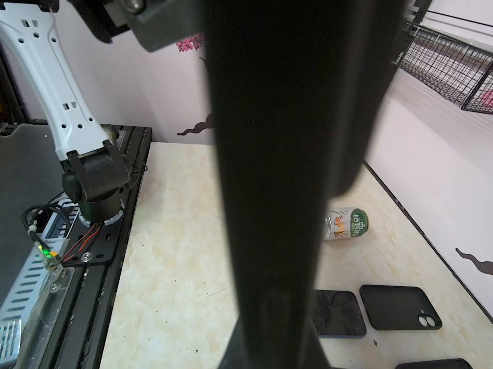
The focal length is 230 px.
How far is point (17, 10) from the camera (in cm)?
30.0
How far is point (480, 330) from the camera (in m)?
0.464
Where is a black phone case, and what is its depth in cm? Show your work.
Pixel: (395, 305)
Edge pixels: (400, 286), (400, 329)
Size in pixels = 329 - 286 = 43 px
Physical size ≈ 7.9 cm
Depth = focal length * physical size / size in pixels = 230 * 7.9 / 43 = 42.3 cm
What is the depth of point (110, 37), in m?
0.106
